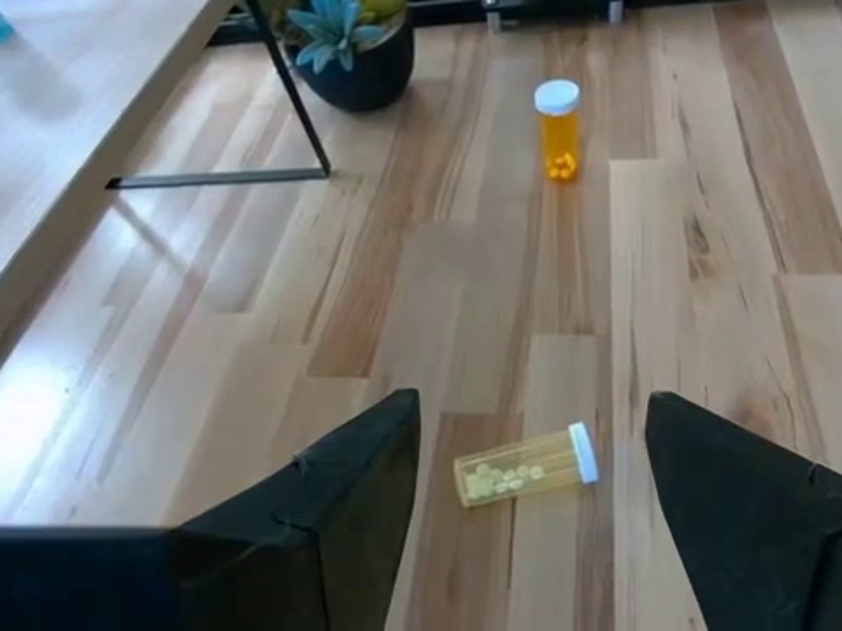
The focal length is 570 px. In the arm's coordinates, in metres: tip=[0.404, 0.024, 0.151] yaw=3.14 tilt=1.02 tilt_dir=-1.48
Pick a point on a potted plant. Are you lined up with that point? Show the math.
Potted plant: at (346, 35)
Where the gripper would land, going straight down: (579, 603)
Gap right in the image ≈ -0.124 m
Gap up in the image ≈ 0.347 m
Image right, in the arm's axes = (cos(yaw), sin(yaw)) = (cos(3.14), sin(3.14)) = (-1.000, 0.002)
Image up, in the arm's axes = (-sin(yaw), cos(yaw)) = (-0.002, -1.000)
Move = gap right × image right + gap up × image up = -0.124 × (-1.000, 0.002) + 0.347 × (-0.002, -1.000) = (0.123, -0.347) m
Goal = tip + move = (0.404, 0.024) + (0.123, -0.347) = (0.527, -0.323) m
Distance to move = √(0.123² + (-0.347)²) = 0.368 m
Lined up (within 0.02 m)? 0.368 ≥ 0.02, so no
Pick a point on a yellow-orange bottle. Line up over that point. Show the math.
Yellow-orange bottle: at (556, 93)
Where the gripper would land, going straight down: (579, 603)
Gap right in the image ≈ 0.016 m, ignoring height (the point only appears left of the landing spot because of the viewpoint)
Gap up in the image ≈ 0.270 m
Image right, in the arm's axes = (cos(yaw), sin(yaw)) = (cos(3.14), sin(3.14)) = (-1.000, 0.002)
Image up, in the arm's axes = (-sin(yaw), cos(yaw)) = (-0.002, -1.000)
Move = gap right × image right + gap up × image up = 0.016 × (-1.000, 0.002) + 0.270 × (-0.002, -1.000) = (-0.017, -0.270) m
Goal = tip + move = (0.404, 0.024) + (-0.017, -0.270) = (0.387, -0.246) m
Distance to move = √((-0.017)² + (-0.270)²) = 0.271 m
Lined up already (within 0.02 m)? 0.271 ≥ 0.02, so no
